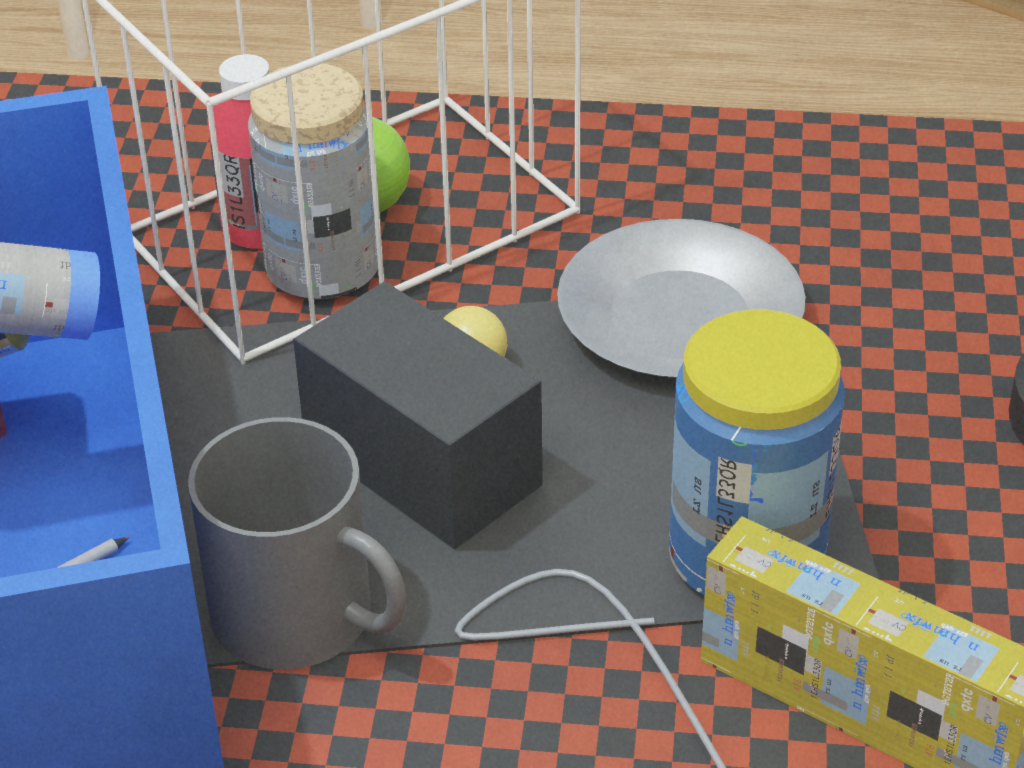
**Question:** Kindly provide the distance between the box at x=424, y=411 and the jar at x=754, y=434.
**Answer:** 0.19 m

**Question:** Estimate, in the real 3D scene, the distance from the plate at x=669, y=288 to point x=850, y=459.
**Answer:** 0.17 m

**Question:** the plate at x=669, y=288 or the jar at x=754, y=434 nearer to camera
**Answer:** the jar

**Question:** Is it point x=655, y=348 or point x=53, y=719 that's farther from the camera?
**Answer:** point x=655, y=348

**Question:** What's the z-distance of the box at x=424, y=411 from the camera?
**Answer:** 1.17 m

